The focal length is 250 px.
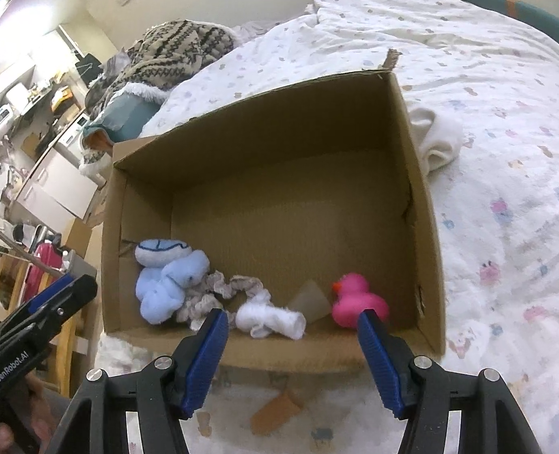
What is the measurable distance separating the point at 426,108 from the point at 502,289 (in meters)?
0.201

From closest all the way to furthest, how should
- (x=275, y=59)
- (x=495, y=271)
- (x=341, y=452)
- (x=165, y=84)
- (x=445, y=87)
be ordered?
(x=341, y=452), (x=495, y=271), (x=445, y=87), (x=165, y=84), (x=275, y=59)

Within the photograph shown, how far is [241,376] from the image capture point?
0.677ft

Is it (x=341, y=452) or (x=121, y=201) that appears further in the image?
(x=121, y=201)

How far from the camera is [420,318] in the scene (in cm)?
15.3

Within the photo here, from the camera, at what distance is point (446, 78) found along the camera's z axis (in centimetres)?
32.0

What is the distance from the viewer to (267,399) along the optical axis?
0.606ft

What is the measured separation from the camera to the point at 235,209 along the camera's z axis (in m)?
0.274

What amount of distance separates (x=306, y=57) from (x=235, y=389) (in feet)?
2.604

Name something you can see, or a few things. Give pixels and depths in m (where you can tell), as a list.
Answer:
- grey scrunchie [205, 302]: 0.226 m
- pink duck [357, 300]: 0.173 m
- box [414, 180]: 0.131 m
- bed [520, 140]
- white sock [272, 320]: 0.186 m
- white cloth [439, 140]: 0.202 m

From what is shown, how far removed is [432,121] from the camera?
0.209m

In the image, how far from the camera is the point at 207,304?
226mm

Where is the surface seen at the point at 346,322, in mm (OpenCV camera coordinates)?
(51, 72, 176)

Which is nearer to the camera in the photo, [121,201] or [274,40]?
[121,201]

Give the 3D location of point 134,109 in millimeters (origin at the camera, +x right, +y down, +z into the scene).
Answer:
(-384, -318, 526)

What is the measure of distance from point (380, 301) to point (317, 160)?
15.3 cm

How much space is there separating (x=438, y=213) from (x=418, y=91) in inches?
9.81

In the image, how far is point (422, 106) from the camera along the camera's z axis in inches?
8.67
